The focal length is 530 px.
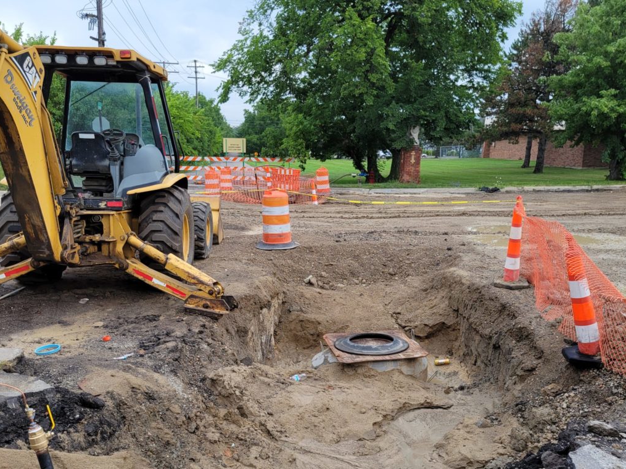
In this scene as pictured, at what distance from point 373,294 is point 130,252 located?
4.15 metres

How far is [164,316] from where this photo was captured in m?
5.81

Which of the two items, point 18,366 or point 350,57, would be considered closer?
point 18,366

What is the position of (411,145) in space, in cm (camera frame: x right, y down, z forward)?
(446, -402, 2415)

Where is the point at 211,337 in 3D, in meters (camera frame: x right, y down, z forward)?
(-1.04, 1.06, 5.52)

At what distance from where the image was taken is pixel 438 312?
784 cm

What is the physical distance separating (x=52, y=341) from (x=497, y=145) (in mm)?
59625

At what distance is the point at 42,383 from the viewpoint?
140 inches

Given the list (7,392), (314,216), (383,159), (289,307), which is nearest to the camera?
(7,392)

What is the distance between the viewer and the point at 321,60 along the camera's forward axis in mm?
22874

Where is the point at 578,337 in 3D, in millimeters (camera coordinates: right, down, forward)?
(2210, 858, 4445)

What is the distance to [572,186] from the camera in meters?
21.7

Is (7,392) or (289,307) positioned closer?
(7,392)

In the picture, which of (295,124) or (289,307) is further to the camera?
(295,124)

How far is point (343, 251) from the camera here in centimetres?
977

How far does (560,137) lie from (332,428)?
24364 millimetres

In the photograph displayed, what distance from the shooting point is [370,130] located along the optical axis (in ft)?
79.5

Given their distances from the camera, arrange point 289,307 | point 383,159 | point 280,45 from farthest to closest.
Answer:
point 383,159 > point 280,45 > point 289,307

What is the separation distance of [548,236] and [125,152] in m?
5.29

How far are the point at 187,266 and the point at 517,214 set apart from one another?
4.16m

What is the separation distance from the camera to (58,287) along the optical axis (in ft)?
22.1

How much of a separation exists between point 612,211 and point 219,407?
1377 centimetres

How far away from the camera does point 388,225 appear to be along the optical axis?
42.9 feet
